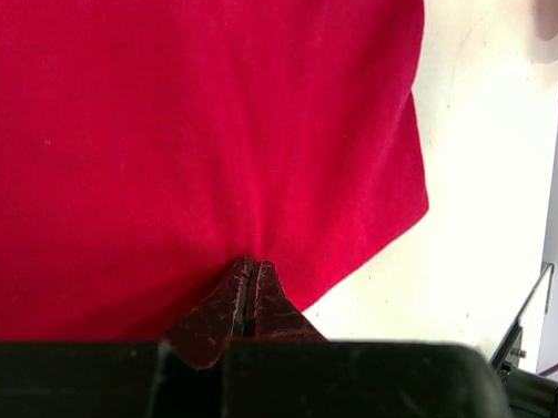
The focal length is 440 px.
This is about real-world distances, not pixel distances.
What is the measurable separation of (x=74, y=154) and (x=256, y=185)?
6.2 cm

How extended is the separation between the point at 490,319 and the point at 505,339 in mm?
103

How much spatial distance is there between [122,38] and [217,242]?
0.204ft

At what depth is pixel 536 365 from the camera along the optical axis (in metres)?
0.777

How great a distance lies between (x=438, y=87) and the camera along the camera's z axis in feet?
0.876

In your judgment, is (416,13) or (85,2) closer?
(85,2)

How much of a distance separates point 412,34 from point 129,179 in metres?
0.152

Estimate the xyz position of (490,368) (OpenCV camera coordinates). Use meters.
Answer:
(0.017, 0.013, 0.035)

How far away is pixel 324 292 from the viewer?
192mm

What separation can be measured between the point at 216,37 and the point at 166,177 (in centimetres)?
4.3

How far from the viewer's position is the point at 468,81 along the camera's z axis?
0.999 ft

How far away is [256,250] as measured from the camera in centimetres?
15.1

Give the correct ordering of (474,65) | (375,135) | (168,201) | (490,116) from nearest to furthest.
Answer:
(168,201), (375,135), (474,65), (490,116)

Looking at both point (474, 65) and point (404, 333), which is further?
point (474, 65)

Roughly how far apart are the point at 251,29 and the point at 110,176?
6.5cm

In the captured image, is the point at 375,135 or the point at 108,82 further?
the point at 375,135

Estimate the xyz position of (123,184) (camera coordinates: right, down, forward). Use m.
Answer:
(-0.038, -0.006, 0.107)

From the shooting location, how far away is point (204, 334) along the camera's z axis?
8.3cm

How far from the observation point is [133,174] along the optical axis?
0.108m

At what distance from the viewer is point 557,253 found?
27.50 inches

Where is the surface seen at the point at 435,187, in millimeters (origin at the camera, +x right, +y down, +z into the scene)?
(102, -14, 286)

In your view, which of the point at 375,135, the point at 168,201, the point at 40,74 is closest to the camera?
the point at 40,74

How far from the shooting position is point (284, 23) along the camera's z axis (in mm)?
145
